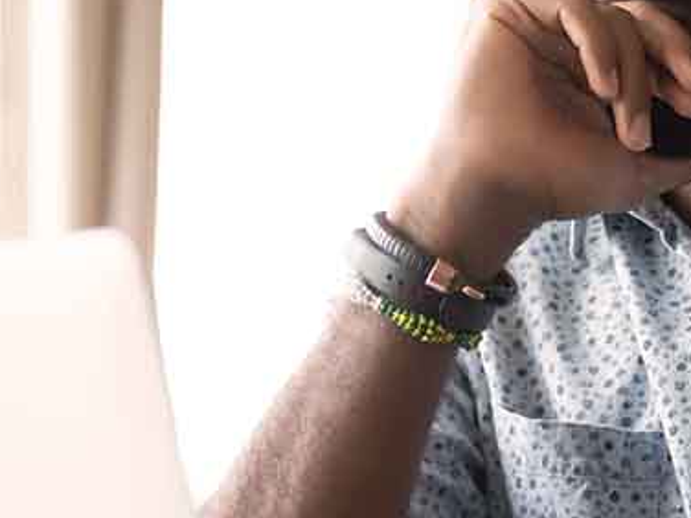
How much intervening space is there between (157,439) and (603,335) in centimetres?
85

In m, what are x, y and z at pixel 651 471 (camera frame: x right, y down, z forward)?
(0.21, 0.14, 1.50)

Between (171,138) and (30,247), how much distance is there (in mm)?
2123

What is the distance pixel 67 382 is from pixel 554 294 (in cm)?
87

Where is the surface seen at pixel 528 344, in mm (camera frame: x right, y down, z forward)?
(129, 60, 1588)

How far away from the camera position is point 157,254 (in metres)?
2.68

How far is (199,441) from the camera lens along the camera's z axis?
2876mm

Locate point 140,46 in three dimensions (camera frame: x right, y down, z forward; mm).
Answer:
(-227, -236, 2560)

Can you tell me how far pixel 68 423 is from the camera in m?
0.76

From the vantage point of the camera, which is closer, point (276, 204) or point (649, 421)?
point (649, 421)

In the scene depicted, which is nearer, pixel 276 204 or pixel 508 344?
pixel 508 344

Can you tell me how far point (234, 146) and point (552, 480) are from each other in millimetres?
1488

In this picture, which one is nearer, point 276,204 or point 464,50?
point 464,50

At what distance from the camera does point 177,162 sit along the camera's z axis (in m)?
2.88

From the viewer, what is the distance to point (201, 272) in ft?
9.56

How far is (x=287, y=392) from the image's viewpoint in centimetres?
139

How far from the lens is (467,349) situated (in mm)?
1417

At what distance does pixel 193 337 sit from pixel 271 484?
1535 mm

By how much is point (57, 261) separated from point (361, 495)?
618mm

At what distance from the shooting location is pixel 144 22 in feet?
8.40

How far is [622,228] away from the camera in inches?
61.5
